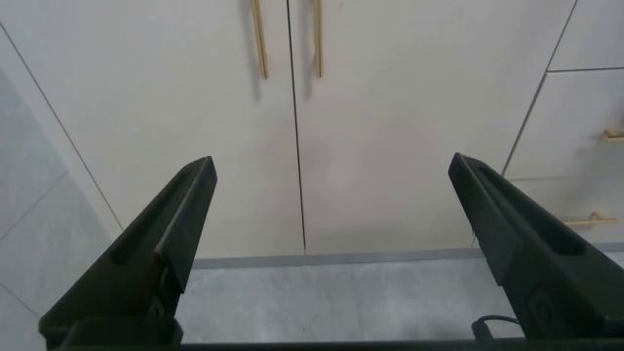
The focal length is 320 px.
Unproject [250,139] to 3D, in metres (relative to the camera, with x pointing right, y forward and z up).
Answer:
(-0.106, 0.559, 0.068)

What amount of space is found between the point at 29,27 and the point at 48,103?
0.119 metres

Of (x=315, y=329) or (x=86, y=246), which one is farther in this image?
(x=315, y=329)

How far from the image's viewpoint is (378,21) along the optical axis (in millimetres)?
444

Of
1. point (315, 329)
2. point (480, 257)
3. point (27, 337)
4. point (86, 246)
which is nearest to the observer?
point (27, 337)

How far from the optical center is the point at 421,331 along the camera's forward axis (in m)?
0.723

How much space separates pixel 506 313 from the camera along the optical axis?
2.433 feet

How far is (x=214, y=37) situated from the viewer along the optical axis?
452mm

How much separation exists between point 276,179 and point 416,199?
29.1cm

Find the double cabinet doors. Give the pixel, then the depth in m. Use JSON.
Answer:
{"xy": [390, 127], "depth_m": 0.551}

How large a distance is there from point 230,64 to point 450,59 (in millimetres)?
333

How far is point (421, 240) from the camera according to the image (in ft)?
2.426

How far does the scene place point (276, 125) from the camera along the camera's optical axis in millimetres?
543

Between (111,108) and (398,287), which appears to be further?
(398,287)

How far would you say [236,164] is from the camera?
0.592 metres

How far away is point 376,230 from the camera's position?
715mm

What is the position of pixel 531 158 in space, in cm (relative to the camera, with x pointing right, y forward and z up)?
(41.9, 59.7, 3.8)

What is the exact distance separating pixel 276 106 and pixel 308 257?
45.8 cm
